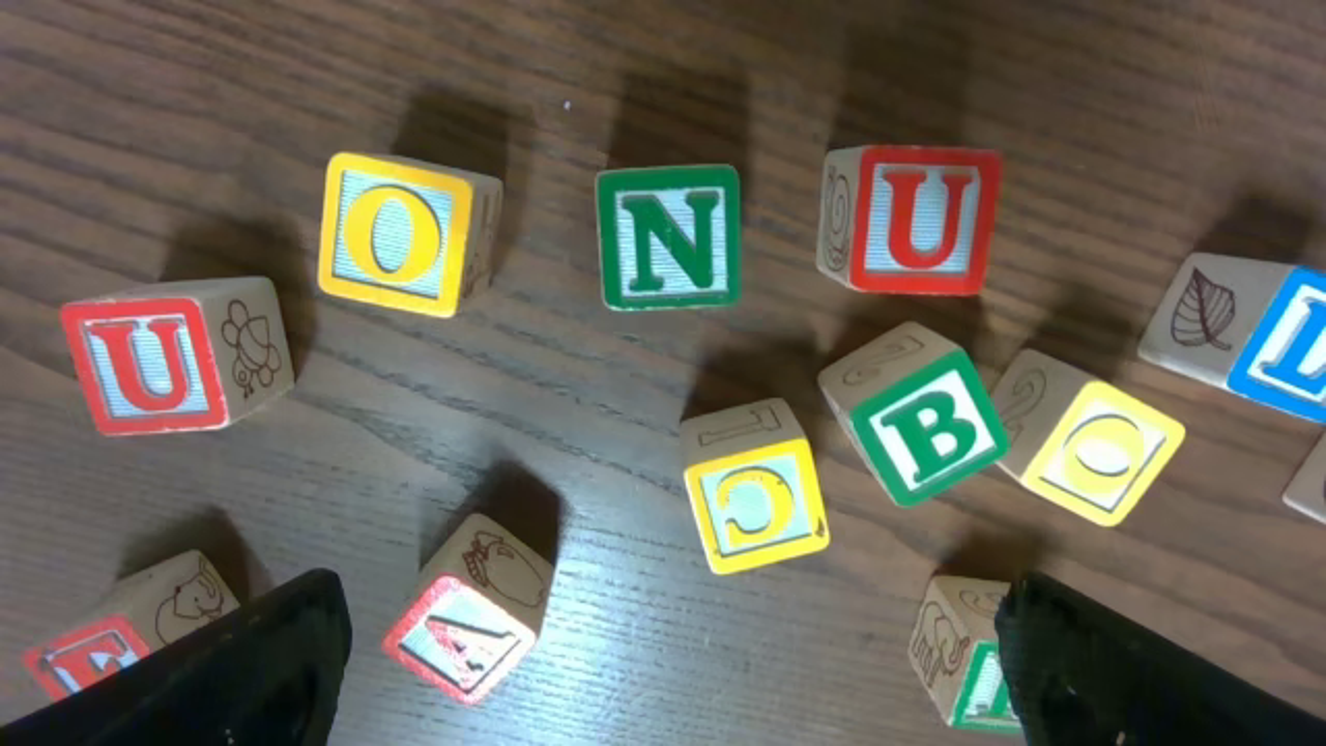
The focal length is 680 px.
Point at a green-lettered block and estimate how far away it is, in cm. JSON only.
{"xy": [670, 208], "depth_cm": 13.9}
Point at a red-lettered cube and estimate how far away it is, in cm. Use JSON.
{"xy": [908, 204], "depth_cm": 14.0}
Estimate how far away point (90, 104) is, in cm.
15.8
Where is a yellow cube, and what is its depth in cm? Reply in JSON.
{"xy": [411, 210], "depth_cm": 13.8}
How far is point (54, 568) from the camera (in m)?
0.19
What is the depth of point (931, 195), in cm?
14.0
